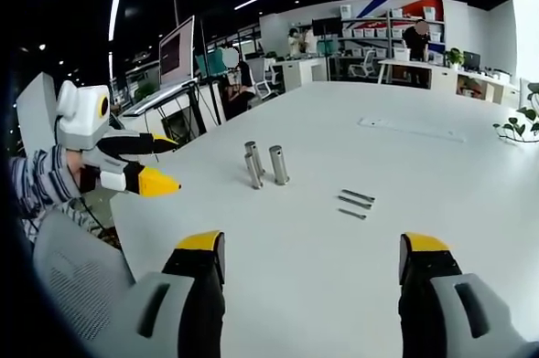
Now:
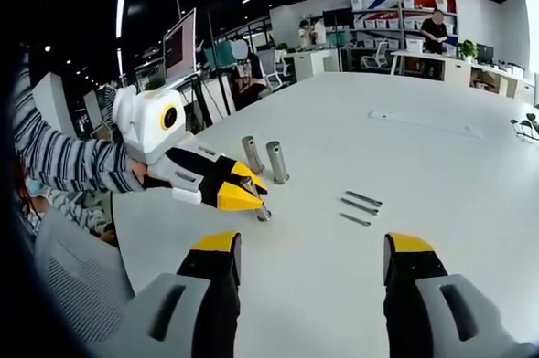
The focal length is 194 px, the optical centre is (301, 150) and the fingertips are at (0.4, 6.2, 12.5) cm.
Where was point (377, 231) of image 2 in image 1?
[371, 225]
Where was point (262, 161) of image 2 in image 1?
[263, 164]
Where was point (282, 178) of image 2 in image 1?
[283, 180]
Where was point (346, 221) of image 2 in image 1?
[343, 215]
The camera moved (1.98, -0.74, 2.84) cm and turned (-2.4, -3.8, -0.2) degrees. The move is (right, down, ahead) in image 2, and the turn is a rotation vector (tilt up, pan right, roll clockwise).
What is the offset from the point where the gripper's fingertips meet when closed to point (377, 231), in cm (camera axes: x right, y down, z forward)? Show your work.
Same point in image 1: (371, 225)
Lens distortion: too large to triangulate
Depth ≈ 19.3 cm
Right of the camera ≈ 8.5 cm
Down from the camera ≈ 9.1 cm
From the fingertips = (right, down, depth) − fingertips = (8.5, 9.1, 19.3) − (0.4, 6.2, 12.5) = (8.1, 2.9, 6.8) cm
Between the fingers? no
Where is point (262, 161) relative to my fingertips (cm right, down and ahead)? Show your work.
Same point in image 1: (263, 164)
Lens distortion: too large to triangulate
Depth ≈ 35.3 cm
Right of the camera ≈ -7.3 cm
Down from the camera ≈ 1.9 cm
From the fingertips = (right, down, depth) − fingertips = (-7.3, 1.9, 35.3) − (0.4, 6.2, 12.5) = (-7.7, -4.3, 22.8) cm
Between the fingers? no
